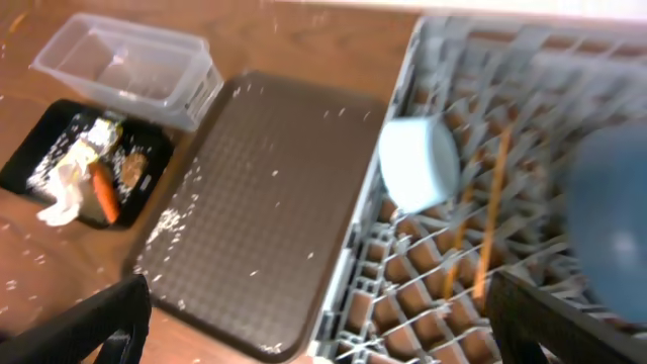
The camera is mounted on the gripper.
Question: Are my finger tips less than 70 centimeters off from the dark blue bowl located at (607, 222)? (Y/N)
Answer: Y.

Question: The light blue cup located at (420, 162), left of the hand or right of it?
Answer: The lateral correction needed for the light blue cup located at (420, 162) is to the right.

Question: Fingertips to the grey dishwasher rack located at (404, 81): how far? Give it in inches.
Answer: Right now, the grey dishwasher rack located at (404, 81) is 15.6 inches from the gripper tips.

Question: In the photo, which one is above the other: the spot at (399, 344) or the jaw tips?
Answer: In the photo, the jaw tips are above the spot at (399, 344).

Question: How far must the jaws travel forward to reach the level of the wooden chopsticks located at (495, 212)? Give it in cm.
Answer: The fingertips would draw level with the wooden chopsticks located at (495, 212) after a forward move of 29.3 centimeters.

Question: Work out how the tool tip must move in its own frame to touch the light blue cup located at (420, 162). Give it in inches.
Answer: The TCP reaches the light blue cup located at (420, 162) after a tool-frame translation of 4.1 inches right, 2.2 inches down and 10.0 inches forward.

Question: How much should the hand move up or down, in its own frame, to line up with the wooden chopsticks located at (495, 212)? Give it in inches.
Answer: The up/down move of the end effector in its own frame that lines it up with the wooden chopsticks located at (495, 212) is 5.5 inches down.

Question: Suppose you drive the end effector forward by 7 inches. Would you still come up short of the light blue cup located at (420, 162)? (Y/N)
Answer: Y.

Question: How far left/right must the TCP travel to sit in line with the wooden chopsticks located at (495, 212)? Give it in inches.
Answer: The side offset from the fingertips to the wooden chopsticks located at (495, 212) works out to 8.8 inches right.

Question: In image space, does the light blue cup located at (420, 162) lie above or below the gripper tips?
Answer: The light blue cup located at (420, 162) appears above the gripper tips in the image.

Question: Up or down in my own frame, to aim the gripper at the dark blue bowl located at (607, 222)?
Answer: To aim directly at the dark blue bowl located at (607, 222), the end effector must shift, in its own frame, down.

